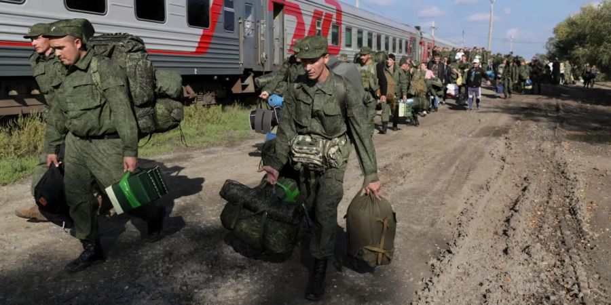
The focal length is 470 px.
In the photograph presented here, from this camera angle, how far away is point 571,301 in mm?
3248

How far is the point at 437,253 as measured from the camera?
13.4 feet

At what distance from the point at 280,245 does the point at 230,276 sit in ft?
1.67

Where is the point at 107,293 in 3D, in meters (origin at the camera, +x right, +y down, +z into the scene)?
(-1.38, 0.98, 3.26)

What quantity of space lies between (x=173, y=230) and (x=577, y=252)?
11.9ft

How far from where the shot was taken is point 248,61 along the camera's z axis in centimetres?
1298

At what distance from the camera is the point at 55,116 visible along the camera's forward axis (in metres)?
3.81

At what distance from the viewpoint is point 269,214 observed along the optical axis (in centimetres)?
339

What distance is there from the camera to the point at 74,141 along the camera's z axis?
11.3 ft

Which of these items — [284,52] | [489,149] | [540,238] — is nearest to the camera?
[540,238]

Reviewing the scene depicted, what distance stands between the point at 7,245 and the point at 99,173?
1.36 m

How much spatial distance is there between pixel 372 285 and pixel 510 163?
16.4 feet

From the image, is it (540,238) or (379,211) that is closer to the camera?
(379,211)

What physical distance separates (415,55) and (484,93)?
7.17m

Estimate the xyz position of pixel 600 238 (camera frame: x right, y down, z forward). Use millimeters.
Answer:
(2763, 805, 4391)

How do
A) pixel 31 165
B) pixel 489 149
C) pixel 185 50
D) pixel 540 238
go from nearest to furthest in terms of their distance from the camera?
pixel 540 238, pixel 31 165, pixel 489 149, pixel 185 50

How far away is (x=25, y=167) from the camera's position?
654 centimetres

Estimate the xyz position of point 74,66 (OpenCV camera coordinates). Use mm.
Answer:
(-1636, -608, 3316)

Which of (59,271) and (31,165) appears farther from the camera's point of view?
(31,165)

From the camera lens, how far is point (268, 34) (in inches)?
531

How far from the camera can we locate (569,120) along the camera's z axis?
12594 millimetres

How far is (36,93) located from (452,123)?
944 cm

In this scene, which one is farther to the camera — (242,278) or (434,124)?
(434,124)
